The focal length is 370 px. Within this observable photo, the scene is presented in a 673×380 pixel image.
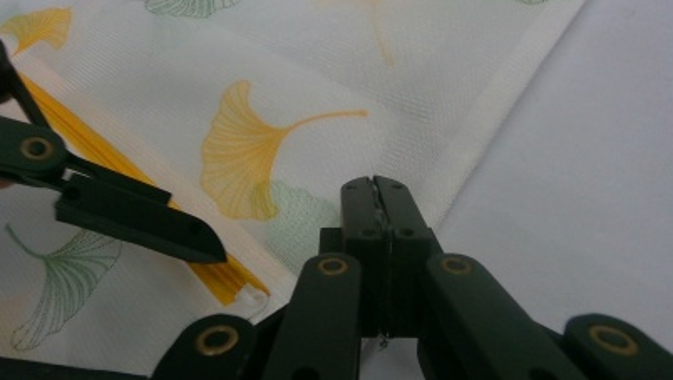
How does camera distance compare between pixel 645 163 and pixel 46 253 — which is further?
pixel 46 253

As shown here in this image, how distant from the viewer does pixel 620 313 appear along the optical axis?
0.318ft

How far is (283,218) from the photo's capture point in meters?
0.122

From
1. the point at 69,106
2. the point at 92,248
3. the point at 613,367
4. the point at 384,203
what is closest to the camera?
the point at 613,367

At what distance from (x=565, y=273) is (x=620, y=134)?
49 millimetres

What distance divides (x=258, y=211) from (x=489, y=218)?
0.245 feet

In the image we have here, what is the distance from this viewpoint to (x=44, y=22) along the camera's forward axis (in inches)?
7.17

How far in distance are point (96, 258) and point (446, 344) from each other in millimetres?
124

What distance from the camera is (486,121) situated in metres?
0.121

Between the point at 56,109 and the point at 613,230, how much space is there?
0.708ft

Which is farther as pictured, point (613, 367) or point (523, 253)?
point (523, 253)

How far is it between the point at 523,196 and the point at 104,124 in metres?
0.161

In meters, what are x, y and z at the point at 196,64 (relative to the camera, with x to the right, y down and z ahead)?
(-0.059, -0.053, 0.152)

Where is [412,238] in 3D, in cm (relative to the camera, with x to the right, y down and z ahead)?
(1.5, 0.9, 7.0)

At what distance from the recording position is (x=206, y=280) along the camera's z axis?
120 millimetres

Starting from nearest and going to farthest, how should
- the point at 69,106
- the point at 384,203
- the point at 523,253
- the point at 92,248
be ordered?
the point at 384,203, the point at 523,253, the point at 92,248, the point at 69,106

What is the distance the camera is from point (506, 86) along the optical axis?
0.407 feet

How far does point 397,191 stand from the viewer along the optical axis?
0.085m

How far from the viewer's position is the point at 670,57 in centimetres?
11.7

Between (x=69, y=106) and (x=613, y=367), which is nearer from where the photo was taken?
(x=613, y=367)

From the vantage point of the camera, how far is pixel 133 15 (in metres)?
0.171

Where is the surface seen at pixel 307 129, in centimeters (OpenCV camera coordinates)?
(-1.1, -2.2, 13.2)

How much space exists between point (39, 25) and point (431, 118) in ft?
0.650
